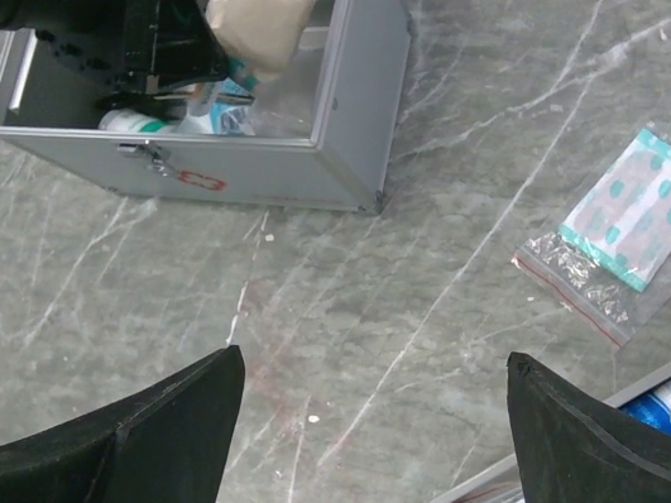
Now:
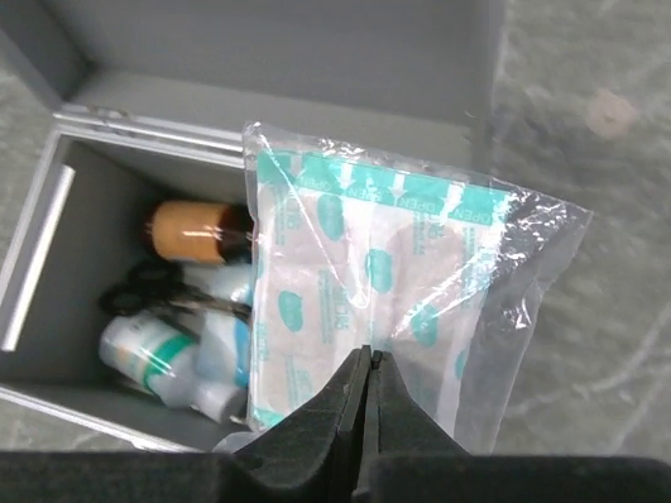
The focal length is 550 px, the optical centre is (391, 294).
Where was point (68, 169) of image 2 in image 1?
out of view
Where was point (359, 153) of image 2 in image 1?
out of view
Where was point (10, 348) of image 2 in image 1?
[15, 106]
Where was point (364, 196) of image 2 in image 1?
out of view
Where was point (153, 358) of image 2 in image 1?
[140, 133]
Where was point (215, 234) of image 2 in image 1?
hidden
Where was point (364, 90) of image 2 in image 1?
out of view
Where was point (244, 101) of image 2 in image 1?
out of view
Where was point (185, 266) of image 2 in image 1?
hidden
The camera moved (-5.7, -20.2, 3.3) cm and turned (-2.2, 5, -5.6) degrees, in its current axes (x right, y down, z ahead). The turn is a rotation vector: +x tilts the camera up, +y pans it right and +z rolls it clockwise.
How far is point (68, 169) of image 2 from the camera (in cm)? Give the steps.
Same point in image 1: out of view, so can't triangulate
Estimated depth ≈ 32.6 cm
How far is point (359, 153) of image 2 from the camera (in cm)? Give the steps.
Same point in image 1: out of view, so can't triangulate
Estimated depth ≈ 15.1 cm
